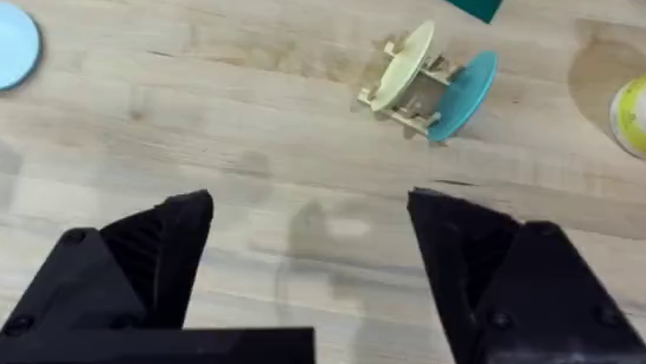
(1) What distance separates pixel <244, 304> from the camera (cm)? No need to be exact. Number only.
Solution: 52
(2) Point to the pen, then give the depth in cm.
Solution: pen not found
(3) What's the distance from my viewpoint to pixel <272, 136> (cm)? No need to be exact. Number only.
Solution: 54
